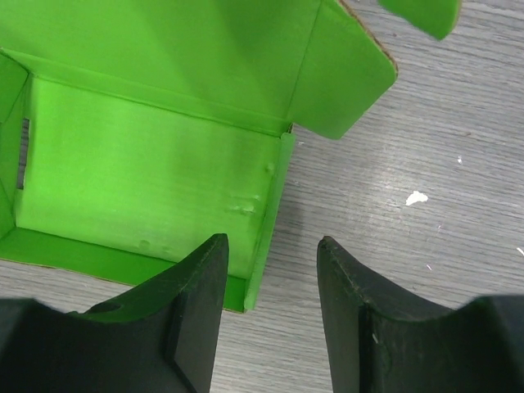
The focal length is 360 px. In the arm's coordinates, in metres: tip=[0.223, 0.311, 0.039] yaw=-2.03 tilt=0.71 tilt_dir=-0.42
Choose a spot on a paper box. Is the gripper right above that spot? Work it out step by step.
Paper box: at (162, 89)
Spot straight below the gripper: (270, 240)
Error right in the image: about -0.042 m
Error up in the image: about 0.063 m
Image right, in the arm's axes = (cos(yaw), sin(yaw)) = (cos(-2.03), sin(-2.03)) = (-0.443, -0.896)
Image up, in the arm's axes = (-sin(yaw), cos(yaw)) = (0.896, -0.443)
Move = error right * image right + error up * image up = -0.042 * (-0.443, -0.896) + 0.063 * (0.896, -0.443) = (0.075, 0.010) m
Goal = tip + move = (0.223, 0.311) + (0.075, 0.010) = (0.298, 0.321) m
Length of the move = sqrt(0.075^2 + 0.010^2) = 0.076 m
Lined up (within 0.02 m)? 0.076 >= 0.02, so no
